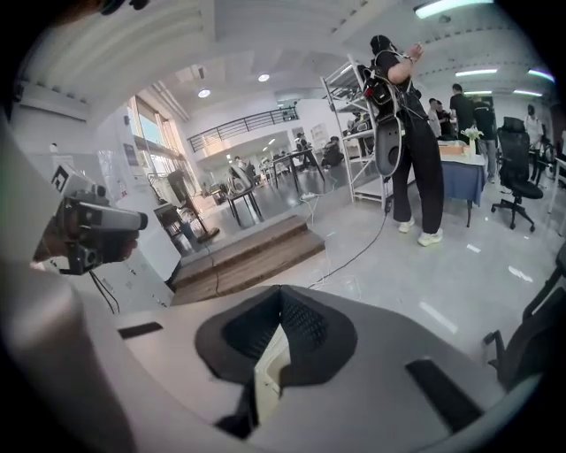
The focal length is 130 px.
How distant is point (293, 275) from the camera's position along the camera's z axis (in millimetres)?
1163

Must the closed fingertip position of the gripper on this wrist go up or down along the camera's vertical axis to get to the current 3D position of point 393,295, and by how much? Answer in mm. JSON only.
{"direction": "down", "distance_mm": 440}

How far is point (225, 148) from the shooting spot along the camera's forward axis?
18.649ft

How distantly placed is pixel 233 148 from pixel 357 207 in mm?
6191

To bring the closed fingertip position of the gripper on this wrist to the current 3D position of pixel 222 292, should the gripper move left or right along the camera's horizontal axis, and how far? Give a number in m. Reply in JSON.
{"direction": "left", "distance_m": 0.559}

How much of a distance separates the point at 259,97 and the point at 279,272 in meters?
7.782

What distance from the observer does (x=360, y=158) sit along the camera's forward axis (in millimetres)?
1727

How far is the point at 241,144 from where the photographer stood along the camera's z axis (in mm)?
5805

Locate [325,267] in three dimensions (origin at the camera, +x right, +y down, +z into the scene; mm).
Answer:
(387, 416, 1117)

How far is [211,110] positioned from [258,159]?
11.246 feet

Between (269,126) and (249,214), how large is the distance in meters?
5.823

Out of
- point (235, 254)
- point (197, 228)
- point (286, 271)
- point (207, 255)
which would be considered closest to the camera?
point (286, 271)

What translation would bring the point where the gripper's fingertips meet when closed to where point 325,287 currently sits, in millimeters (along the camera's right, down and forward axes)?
(345, 461, 837)

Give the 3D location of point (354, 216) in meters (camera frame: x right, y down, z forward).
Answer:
(0.974, -0.062, 1.676)

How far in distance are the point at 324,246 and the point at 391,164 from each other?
0.968 m

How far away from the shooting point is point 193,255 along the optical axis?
1.587 metres

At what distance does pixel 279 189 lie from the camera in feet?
10.790

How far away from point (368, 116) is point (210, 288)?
2.730 metres

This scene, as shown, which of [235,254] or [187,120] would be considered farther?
[187,120]

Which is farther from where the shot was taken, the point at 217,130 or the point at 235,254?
the point at 217,130

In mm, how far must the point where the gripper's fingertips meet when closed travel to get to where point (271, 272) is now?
1187

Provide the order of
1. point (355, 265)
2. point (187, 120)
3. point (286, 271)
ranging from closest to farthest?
point (355, 265) < point (286, 271) < point (187, 120)

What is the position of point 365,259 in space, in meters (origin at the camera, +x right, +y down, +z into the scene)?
(0.721, 0.336, 1.019)

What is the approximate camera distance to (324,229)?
1663mm

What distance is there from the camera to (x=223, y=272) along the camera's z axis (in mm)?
1349

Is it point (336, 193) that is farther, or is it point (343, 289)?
point (336, 193)

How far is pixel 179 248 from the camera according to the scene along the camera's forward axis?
1.870 metres
